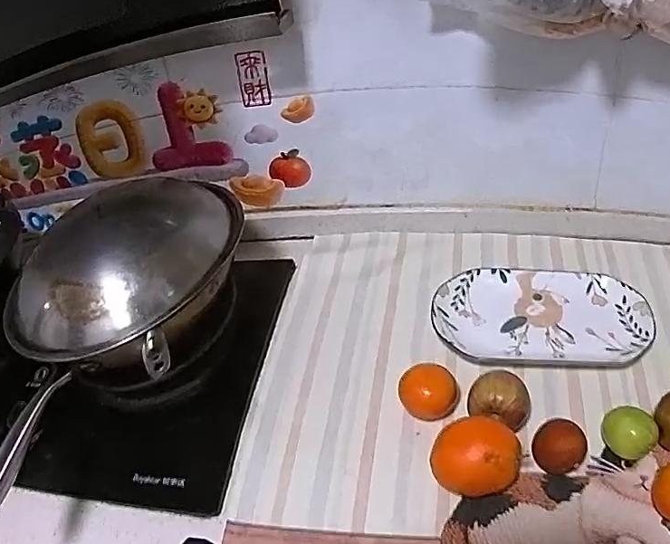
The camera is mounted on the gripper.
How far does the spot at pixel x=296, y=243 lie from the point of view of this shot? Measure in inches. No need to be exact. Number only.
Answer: 34
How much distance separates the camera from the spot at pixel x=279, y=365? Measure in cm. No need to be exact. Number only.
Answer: 68
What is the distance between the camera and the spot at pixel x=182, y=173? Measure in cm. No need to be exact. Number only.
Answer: 85
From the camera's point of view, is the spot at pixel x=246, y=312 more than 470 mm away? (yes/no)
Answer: Yes
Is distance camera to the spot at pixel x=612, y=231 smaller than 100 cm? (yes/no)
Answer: Yes
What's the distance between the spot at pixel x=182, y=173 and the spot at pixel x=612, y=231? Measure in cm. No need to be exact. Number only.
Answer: 66
